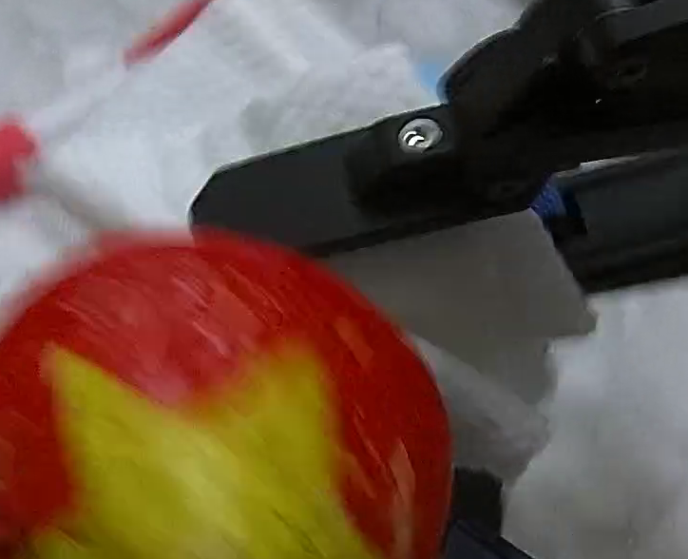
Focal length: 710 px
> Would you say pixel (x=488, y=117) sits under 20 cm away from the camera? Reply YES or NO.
YES
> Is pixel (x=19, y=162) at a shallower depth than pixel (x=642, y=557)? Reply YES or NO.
NO
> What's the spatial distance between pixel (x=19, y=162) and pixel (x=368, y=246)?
about 22.9 cm
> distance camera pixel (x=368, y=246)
about 11.1 cm
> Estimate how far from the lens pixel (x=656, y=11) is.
about 7.1 cm
